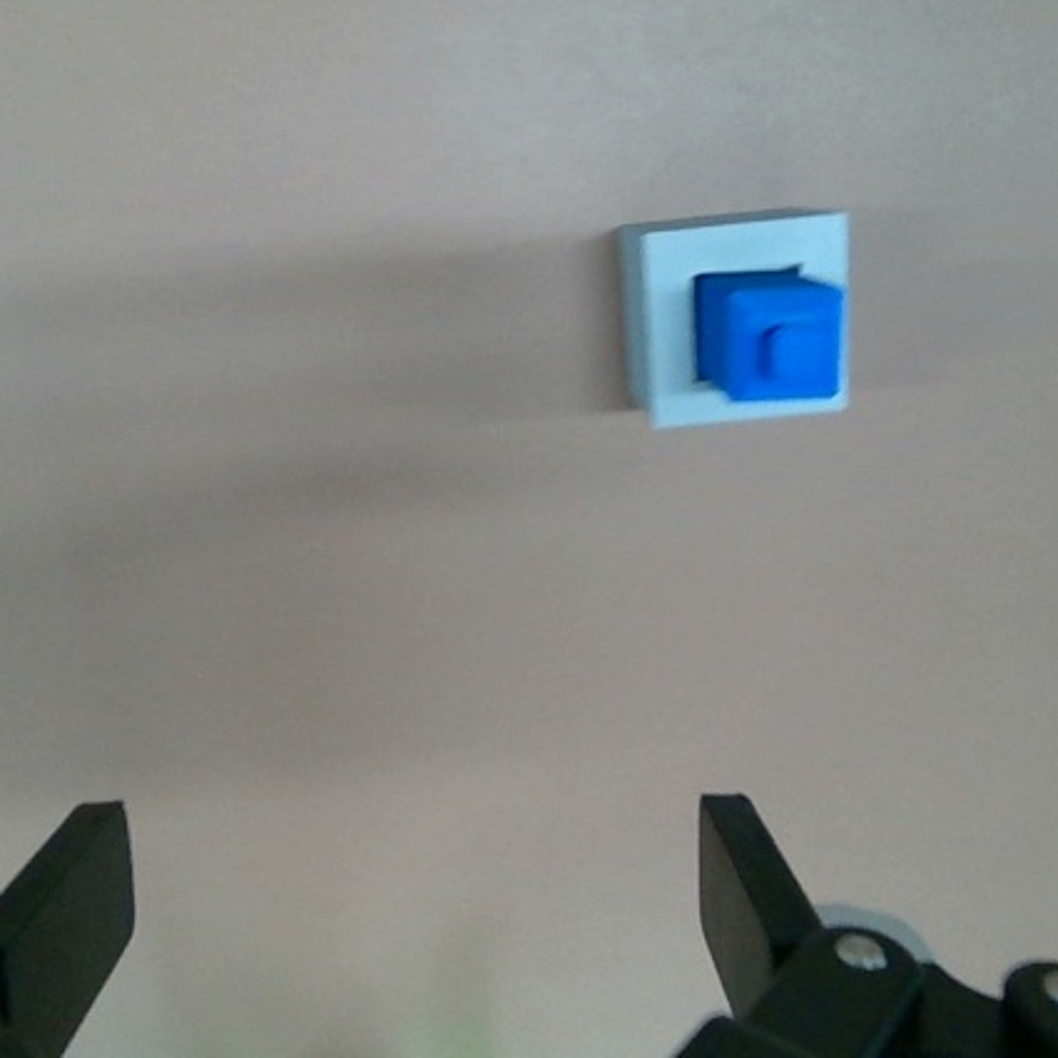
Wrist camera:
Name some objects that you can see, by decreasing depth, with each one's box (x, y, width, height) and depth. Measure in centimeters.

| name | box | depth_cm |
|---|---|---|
| light blue square box | [617, 209, 232, 219] | 42.9 |
| blue cube | [695, 269, 149, 134] | 37.7 |

